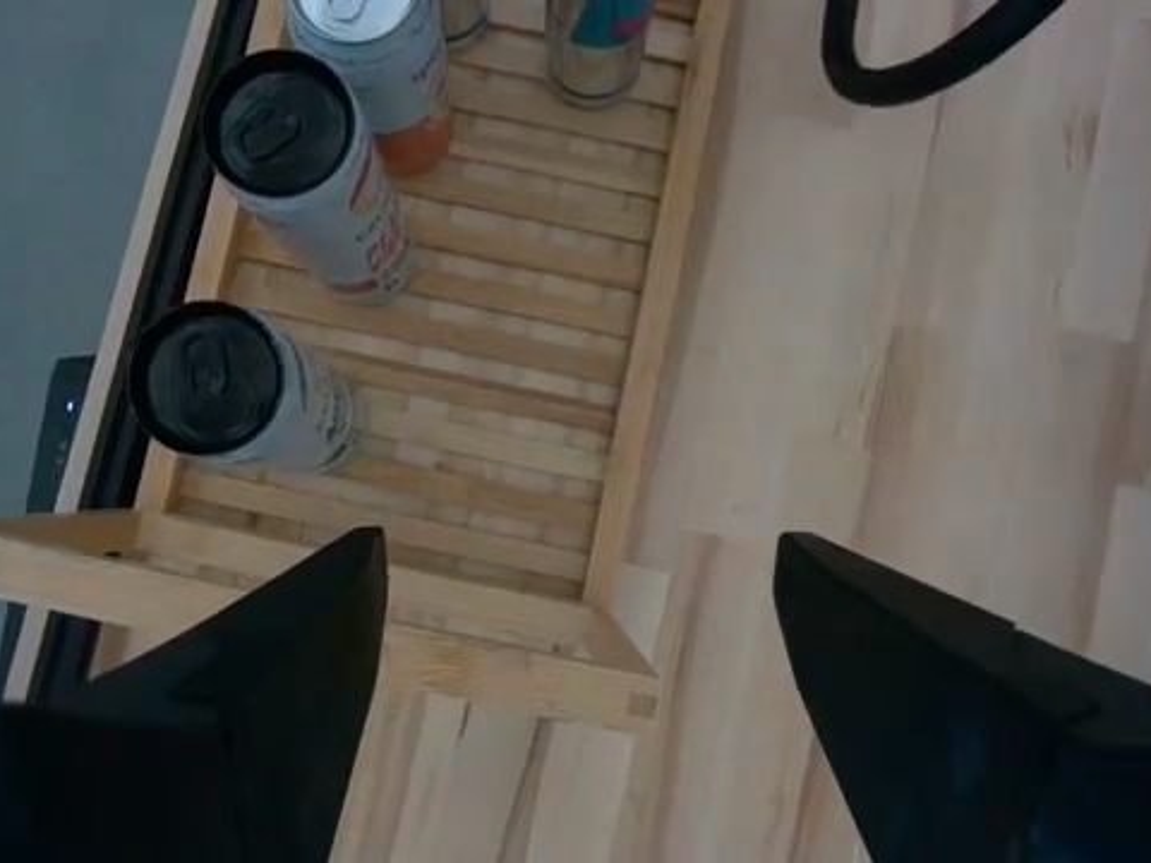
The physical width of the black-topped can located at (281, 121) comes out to 2.0 in.
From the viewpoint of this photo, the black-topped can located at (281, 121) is 10.8 in away.
